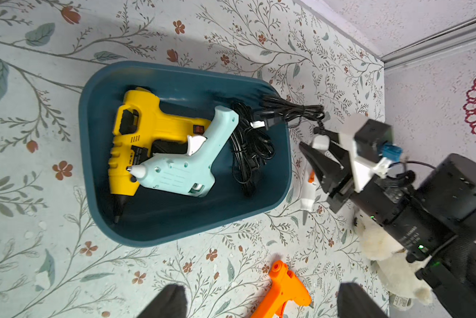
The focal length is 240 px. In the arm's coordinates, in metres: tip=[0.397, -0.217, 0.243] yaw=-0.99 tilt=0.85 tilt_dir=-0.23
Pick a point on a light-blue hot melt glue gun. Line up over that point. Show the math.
Light-blue hot melt glue gun: at (174, 173)
Where the gripper would land: (138, 222)
Error right in the image ≈ 0.023 m
Error up in the image ≈ 0.050 m
Image right, in the arm's axes = (cos(yaw), sin(yaw)) = (cos(-0.99), sin(-0.99)) = (0.549, -0.836)
Image up, in the arm's axes = (-sin(yaw), cos(yaw)) = (0.836, 0.549)
Move = error right × image right + error up × image up = 0.023 × (0.549, -0.836) + 0.050 × (0.836, 0.549) = (0.054, 0.008) m
Goal = tip + move = (0.397, -0.217) + (0.054, 0.008) = (0.451, -0.209) m
Distance to move = √(0.054² + 0.008²) = 0.055 m
Lined up to begin with (within 0.02 m)? 0.055 ≥ 0.02, so no
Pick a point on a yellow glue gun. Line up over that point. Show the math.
Yellow glue gun: at (143, 125)
Where the gripper would land: (138, 222)
Error right in the image ≈ -0.004 m
Error up in the image ≈ 0.096 m
Image right, in the arm's axes = (cos(yaw), sin(yaw)) = (cos(-0.99), sin(-0.99)) = (0.549, -0.836)
Image up, in the arm's axes = (-sin(yaw), cos(yaw)) = (0.836, 0.549)
Move = error right × image right + error up × image up = -0.004 × (0.549, -0.836) + 0.096 × (0.836, 0.549) = (0.078, 0.056) m
Goal = tip + move = (0.397, -0.217) + (0.078, 0.056) = (0.475, -0.161) m
Distance to move = √(0.078² + 0.056²) = 0.096 m
Lined up to begin with (within 0.02 m)? 0.096 ≥ 0.02, so no
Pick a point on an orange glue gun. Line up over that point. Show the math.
Orange glue gun: at (288, 289)
Where the gripper would land: (138, 222)
Error right in the image ≈ 0.224 m
Error up in the image ≈ -0.124 m
Image right, in the arm's axes = (cos(yaw), sin(yaw)) = (cos(-0.99), sin(-0.99)) = (0.549, -0.836)
Image up, in the arm's axes = (-sin(yaw), cos(yaw)) = (0.836, 0.549)
Move = error right × image right + error up × image up = 0.224 × (0.549, -0.836) + (-0.124) × (0.836, 0.549) = (0.019, -0.255) m
Goal = tip + move = (0.397, -0.217) + (0.019, -0.255) = (0.416, -0.472) m
Distance to move = √(0.019² + (-0.255)²) = 0.256 m
Lined up to begin with (within 0.02 m)? 0.256 ≥ 0.02, so no
